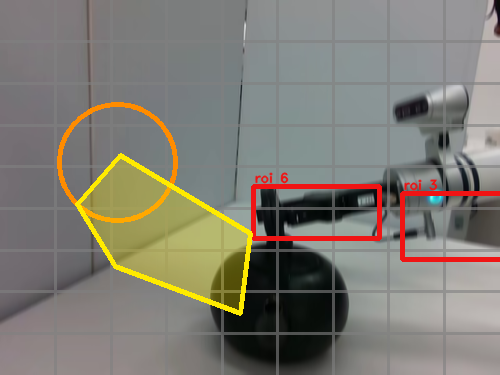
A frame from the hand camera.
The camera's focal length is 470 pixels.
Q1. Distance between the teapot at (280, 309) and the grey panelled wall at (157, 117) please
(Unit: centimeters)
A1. roughly 37.4 centimetres

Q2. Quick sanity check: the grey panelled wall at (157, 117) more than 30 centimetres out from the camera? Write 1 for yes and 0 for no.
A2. 1

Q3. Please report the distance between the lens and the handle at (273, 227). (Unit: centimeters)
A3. roughly 40.8 centimetres

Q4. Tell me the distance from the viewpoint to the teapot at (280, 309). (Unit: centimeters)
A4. roughly 40.1 centimetres

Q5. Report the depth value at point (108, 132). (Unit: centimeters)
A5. roughly 58.7 centimetres

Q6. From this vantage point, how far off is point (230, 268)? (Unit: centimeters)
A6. roughly 43.5 centimetres

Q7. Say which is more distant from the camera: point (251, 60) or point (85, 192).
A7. point (251, 60)

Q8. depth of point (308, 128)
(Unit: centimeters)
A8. roughly 88.1 centimetres

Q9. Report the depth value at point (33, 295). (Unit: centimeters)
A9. roughly 52.5 centimetres

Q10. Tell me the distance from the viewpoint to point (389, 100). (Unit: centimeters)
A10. roughly 81.5 centimetres

